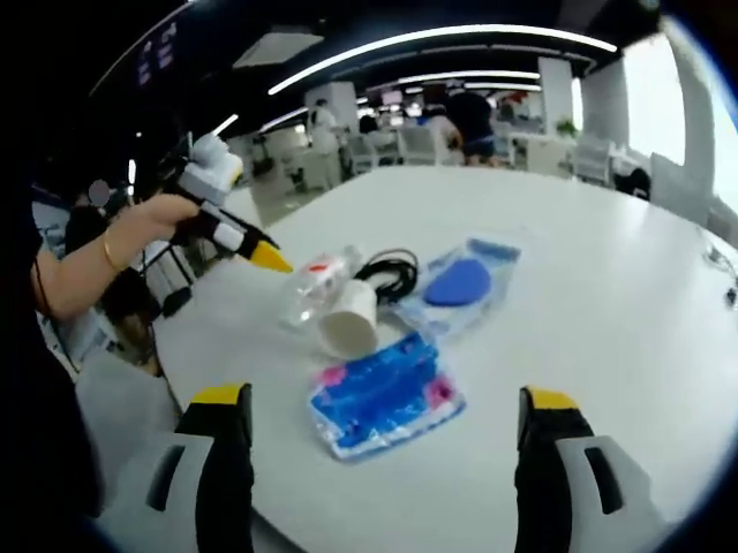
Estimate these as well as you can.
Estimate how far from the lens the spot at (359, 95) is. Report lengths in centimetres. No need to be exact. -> 444 cm.
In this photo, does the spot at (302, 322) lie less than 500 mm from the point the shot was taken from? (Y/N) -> Y.
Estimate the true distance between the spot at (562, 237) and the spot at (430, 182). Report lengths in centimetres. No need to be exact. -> 51 cm.
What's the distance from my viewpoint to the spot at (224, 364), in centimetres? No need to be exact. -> 29 cm.
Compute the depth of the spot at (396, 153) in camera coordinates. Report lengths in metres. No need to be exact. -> 2.97 m.
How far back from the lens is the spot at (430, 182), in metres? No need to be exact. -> 0.79 m.
